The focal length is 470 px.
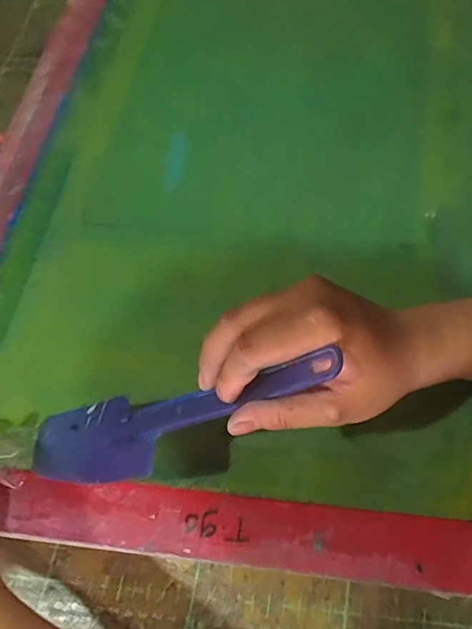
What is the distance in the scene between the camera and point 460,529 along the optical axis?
0.257 metres

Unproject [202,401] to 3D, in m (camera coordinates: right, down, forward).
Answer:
(-0.015, 0.051, 0.267)

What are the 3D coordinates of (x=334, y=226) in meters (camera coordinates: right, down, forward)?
(0.084, -0.067, 0.388)

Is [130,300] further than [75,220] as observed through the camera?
No

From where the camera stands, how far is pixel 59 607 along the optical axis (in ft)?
1.071

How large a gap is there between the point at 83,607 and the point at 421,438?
0.827 ft

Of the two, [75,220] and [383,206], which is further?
[75,220]

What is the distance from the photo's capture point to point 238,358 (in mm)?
231

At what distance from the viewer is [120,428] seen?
12.31 inches

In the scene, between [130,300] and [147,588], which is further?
[130,300]

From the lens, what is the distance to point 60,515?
330 mm

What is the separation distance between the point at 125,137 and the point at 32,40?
22.3 centimetres

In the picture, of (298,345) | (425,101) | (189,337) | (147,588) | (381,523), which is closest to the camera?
(298,345)

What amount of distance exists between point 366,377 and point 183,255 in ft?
0.751

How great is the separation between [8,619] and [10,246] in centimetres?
29.0

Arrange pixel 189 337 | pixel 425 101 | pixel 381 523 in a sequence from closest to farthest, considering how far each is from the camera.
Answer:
1. pixel 381 523
2. pixel 189 337
3. pixel 425 101

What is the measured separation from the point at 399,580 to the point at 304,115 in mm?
381

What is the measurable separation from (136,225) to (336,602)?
33.3 cm

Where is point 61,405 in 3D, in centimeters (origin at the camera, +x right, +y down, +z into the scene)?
(-11.8, 7.1, 37.3)

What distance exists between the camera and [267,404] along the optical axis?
0.232 m

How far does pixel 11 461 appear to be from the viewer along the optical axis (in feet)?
1.143

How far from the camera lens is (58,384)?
38.2 centimetres

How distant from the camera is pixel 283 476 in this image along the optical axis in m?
0.302
